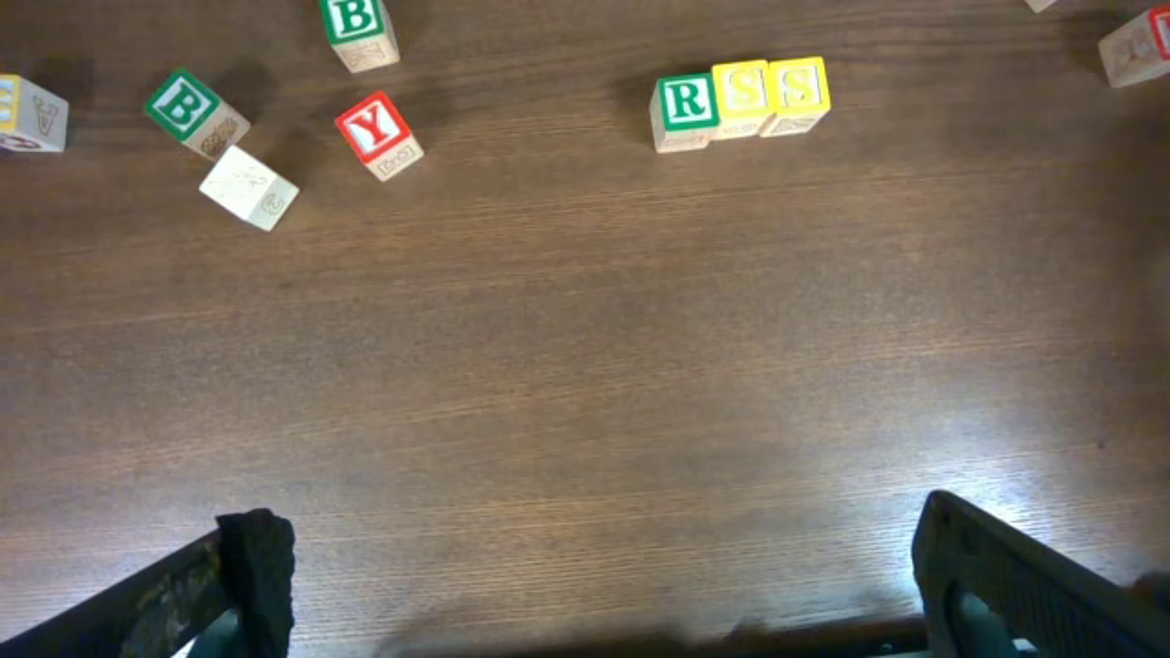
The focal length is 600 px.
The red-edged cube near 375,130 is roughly 30 mm across.
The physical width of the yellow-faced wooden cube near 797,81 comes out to 32 mm.
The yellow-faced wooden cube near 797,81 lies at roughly 316 mm from the camera.
